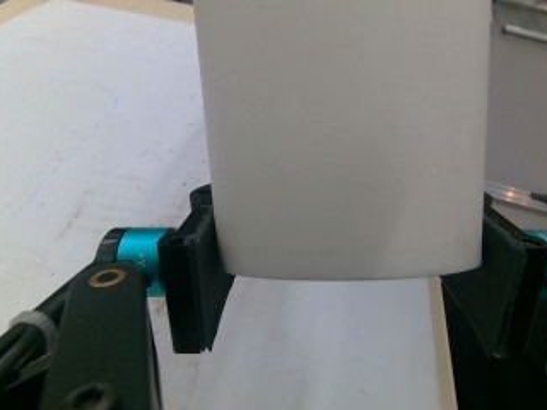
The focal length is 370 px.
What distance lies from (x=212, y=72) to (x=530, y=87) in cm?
237.9

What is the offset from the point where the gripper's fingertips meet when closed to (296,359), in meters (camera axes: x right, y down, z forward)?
(-0.005, 0.085, 0.107)

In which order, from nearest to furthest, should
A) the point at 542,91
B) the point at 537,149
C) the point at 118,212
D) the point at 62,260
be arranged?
the point at 62,260
the point at 118,212
the point at 537,149
the point at 542,91

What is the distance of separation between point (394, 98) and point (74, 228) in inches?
10.43

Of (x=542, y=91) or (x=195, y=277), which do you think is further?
(x=542, y=91)

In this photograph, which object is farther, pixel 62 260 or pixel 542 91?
pixel 542 91

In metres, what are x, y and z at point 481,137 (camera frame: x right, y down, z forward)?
(0.043, -0.014, 0.073)

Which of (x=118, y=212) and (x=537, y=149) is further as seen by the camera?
(x=537, y=149)

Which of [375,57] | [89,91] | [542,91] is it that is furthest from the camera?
[542,91]

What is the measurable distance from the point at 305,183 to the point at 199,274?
0.093 ft

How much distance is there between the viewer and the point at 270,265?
0.075 m

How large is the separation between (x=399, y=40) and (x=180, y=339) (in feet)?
0.239

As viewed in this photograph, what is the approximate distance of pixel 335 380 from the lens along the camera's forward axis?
213mm

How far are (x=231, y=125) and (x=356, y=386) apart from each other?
19.1cm

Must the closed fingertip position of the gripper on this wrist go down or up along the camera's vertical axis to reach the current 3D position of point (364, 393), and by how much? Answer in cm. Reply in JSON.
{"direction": "down", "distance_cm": 10.1}

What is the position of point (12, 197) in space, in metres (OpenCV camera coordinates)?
(-0.191, -0.006, 0.288)

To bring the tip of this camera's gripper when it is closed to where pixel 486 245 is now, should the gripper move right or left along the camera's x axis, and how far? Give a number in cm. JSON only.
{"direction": "right", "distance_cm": 3.0}

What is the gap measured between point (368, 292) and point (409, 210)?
0.198 meters

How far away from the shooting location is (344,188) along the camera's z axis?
0.070m

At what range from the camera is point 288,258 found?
2.90 inches

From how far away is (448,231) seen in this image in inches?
2.81

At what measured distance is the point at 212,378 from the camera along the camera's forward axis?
21.0cm

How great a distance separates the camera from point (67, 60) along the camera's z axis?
0.427m

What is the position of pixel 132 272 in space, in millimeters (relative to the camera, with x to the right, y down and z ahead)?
(-27, 13, 74)

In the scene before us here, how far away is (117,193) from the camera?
0.979 ft

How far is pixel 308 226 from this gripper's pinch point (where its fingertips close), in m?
0.043

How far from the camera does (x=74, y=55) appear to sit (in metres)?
0.435
